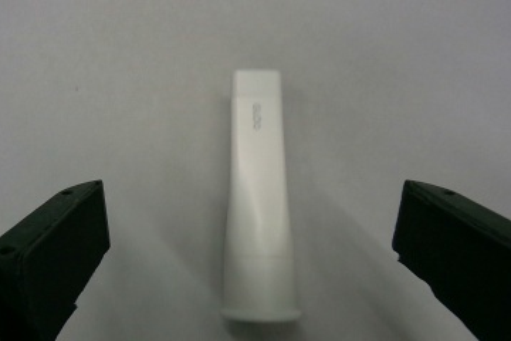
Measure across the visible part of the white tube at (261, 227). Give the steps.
Physical size ≈ 8.9 cm
Opposite edges: (261, 70), (261, 321)
Size in the image = 321 - 70 = 251 px
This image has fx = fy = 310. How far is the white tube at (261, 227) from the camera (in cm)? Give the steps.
Distance from the camera = focal length * physical size / size in the image = 310 * 8.9 / 251 = 11.0 cm
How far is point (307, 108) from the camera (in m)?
0.136
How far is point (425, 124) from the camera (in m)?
0.132
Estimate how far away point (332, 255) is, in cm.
11.7
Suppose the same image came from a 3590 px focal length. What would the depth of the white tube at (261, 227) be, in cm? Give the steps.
Distance from the camera = focal length * physical size / size in the image = 3590 * 8.9 / 251 = 127.3 cm
